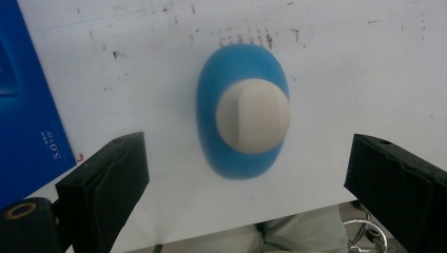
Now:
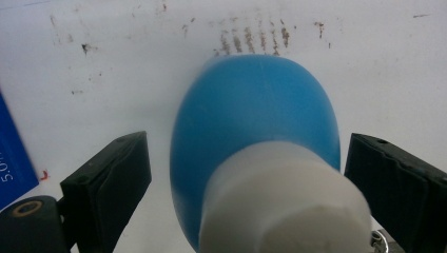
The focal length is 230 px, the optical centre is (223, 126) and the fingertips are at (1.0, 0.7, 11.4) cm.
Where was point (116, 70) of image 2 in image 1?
[139, 70]
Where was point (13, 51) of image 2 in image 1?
[61, 59]
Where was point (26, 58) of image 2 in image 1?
[70, 64]
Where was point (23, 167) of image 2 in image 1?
[66, 149]
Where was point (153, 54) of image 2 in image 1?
[167, 57]
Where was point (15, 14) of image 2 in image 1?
[63, 31]
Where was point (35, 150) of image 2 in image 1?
[74, 136]
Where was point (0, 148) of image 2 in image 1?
[52, 132]
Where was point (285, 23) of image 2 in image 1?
[268, 30]
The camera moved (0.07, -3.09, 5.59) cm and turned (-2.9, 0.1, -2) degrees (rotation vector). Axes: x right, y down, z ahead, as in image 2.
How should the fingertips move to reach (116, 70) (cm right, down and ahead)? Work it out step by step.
Same point in image 1: (139, 70)
Lens distortion: small
Without the rotation = (139, 70) rotated by (2.9, -0.1, 2) degrees = (140, 54)
Shift in x = 140 - 116 = 24 px
Pixels from centre = 140 - 223 = -83 px
Depth = (focal length · move right - pixels from centre · move ahead) / shift = (230 · 0.07 - (-83) · 5.59) / 24 = (16.1 - (-463.97)) / 24 = 480.07 / 24 = 20.0 cm
Right of the camera ≈ -9.4 cm
Down from the camera ≈ -5.0 cm
From the fingertips = (right, down, depth) - fingertips = (-9.4, -5.0, 20.0) - (1.0, 0.7, 11.4) = (-10.4, -5.7, 8.6) cm
Between the fingers? no
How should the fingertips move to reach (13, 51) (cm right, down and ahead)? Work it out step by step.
Same point in image 1: (61, 59)
Lens distortion: small
Without the rotation = (61, 59) rotated by (2.9, -0.1, 2) degrees = (60, 40)
Shift in x = 60 - 13 = 47 px
Pixels from centre = 60 - 223 = -163 px
Depth = (focal length · move right - pixels from centre · move ahead) / shift = (230 · 0.07 - (-163) · 5.59) / 47 = (16.1 - (-911.17)) / 47 = 927.27 / 47 = 19.7 cm
Right of the camera ≈ -18.2 cm
Down from the camera ≈ -6.6 cm
From the fingertips = (right, down, depth) - fingertips = (-18.2, -6.6, 19.7) - (1.0, 0.7, 11.4) = (-19.2, -7.3, 8.3) cm
Between the fingers? no
